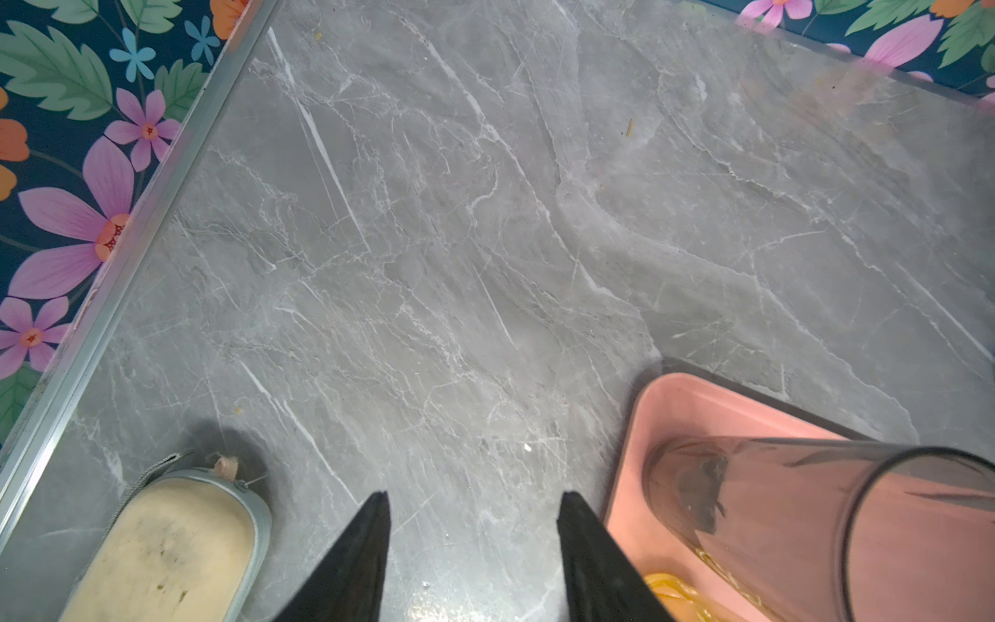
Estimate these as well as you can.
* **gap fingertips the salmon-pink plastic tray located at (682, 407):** 213 millimeters
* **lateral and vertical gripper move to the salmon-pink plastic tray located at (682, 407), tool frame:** 145 millimeters to the right; 82 millimeters down
